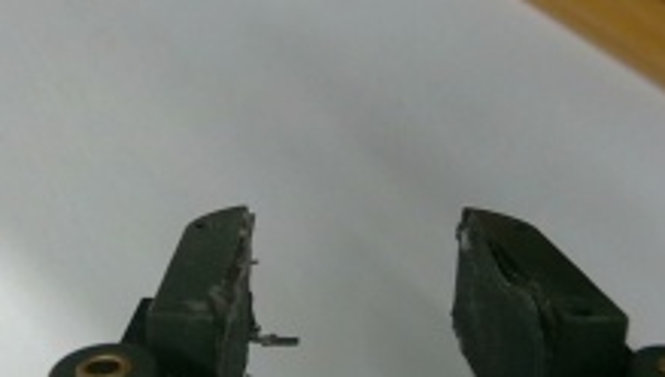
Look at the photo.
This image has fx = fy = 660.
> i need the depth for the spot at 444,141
21.3 cm
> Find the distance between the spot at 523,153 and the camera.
21.1 cm
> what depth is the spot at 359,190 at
20.7 cm
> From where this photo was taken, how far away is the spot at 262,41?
22.7 cm
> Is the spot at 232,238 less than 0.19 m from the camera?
yes
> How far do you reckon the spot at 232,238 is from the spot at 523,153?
14.4 cm
